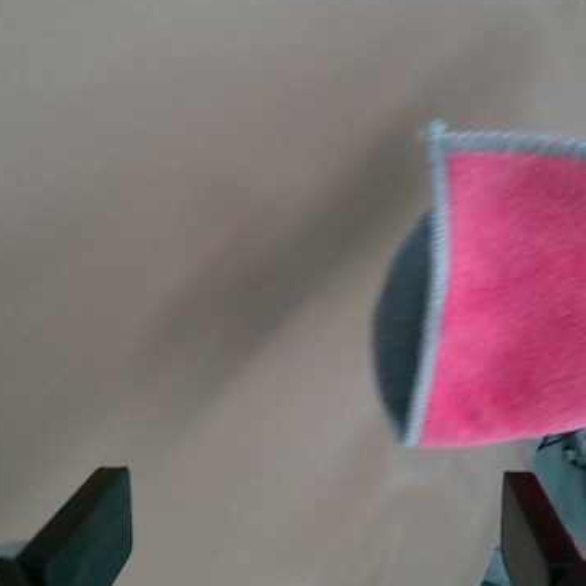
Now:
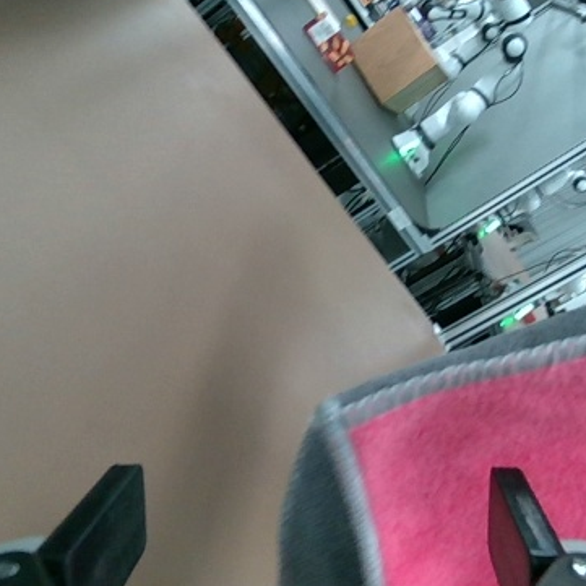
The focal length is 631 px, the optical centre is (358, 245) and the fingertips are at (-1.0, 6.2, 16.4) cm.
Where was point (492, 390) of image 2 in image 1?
[581, 174]
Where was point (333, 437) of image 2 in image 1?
[431, 155]
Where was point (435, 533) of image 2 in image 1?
[497, 295]
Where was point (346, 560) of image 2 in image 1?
[419, 280]
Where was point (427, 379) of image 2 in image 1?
[525, 137]
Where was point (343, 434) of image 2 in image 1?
[440, 155]
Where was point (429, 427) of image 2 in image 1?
[519, 193]
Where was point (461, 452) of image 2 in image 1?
[542, 231]
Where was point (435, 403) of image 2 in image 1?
[527, 165]
